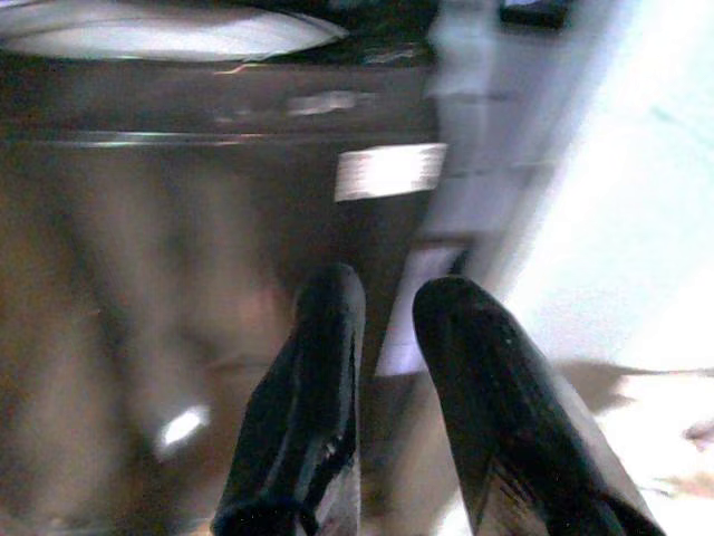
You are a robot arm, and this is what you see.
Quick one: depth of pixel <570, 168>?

Approximately 36.9 cm

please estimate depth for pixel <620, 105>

Approximately 32.2 cm

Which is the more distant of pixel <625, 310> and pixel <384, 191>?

Pixel <384, 191>

